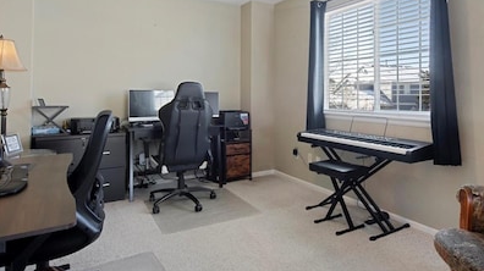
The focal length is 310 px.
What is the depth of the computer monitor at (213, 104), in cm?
429.3
